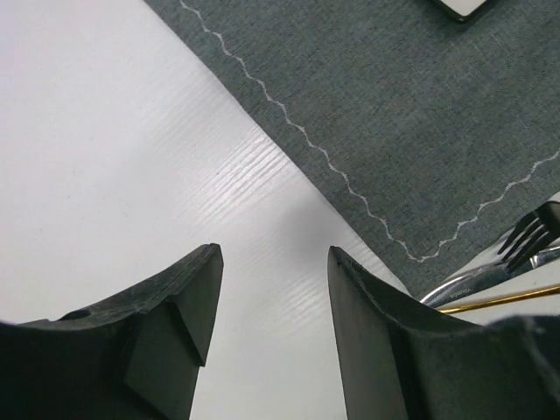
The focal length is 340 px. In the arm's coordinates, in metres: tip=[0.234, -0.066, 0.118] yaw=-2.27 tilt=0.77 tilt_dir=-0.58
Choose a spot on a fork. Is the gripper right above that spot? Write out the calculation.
Fork: at (537, 229)
Going straight down, the gripper lands at: (295, 215)
Error right in the picture ≈ 0.171 m
Error up in the picture ≈ -0.006 m
Picture right, in the arm's axes = (cos(yaw), sin(yaw)) = (cos(-2.27), sin(-2.27)) = (-0.644, -0.765)
Picture up, in the arm's axes = (-sin(yaw), cos(yaw)) = (0.765, -0.644)
Move = error right × picture right + error up × picture up = 0.171 × (-0.644, -0.765) + (-0.006) × (0.765, -0.644) = (-0.115, -0.127) m
New position = tip + move = (0.234, -0.066) + (-0.115, -0.127) = (0.119, -0.193) m
Length of the move = √((-0.115)² + (-0.127)²) = 0.171 m
Lined up (within 0.02 m)? 0.171 ≥ 0.02, so no
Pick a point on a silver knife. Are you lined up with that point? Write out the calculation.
Silver knife: at (483, 277)
Going straight down, the gripper lands at: (295, 215)
Error right in the picture ≈ 0.138 m
Error up in the picture ≈ -0.042 m
Picture right, in the arm's axes = (cos(yaw), sin(yaw)) = (cos(-2.27), sin(-2.27)) = (-0.644, -0.765)
Picture up, in the arm's axes = (-sin(yaw), cos(yaw)) = (0.765, -0.644)
Move = error right × picture right + error up × picture up = 0.138 × (-0.644, -0.765) + (-0.042) × (0.765, -0.644) = (-0.121, -0.079) m
New position = tip + move = (0.234, -0.066) + (-0.121, -0.079) = (0.113, -0.145) m
Length of the move = √((-0.121)² + (-0.079)²) = 0.145 m
Lined up (within 0.02 m)? 0.145 ≥ 0.02, so no
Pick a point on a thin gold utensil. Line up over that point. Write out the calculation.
Thin gold utensil: at (464, 308)
Going straight down, the gripper lands at: (295, 215)
Error right in the picture ≈ 0.126 m
Error up in the picture ≈ -0.066 m
Picture right, in the arm's axes = (cos(yaw), sin(yaw)) = (cos(-2.27), sin(-2.27)) = (-0.644, -0.765)
Picture up, in the arm's axes = (-sin(yaw), cos(yaw)) = (0.765, -0.644)
Move = error right × picture right + error up × picture up = 0.126 × (-0.644, -0.765) + (-0.066) × (0.765, -0.644) = (-0.132, -0.054) m
New position = tip + move = (0.234, -0.066) + (-0.132, -0.054) = (0.102, -0.120) m
Length of the move = √((-0.132)² + (-0.054)²) = 0.143 m
Lined up to begin with (within 0.02 m)? 0.143 ≥ 0.02, so no
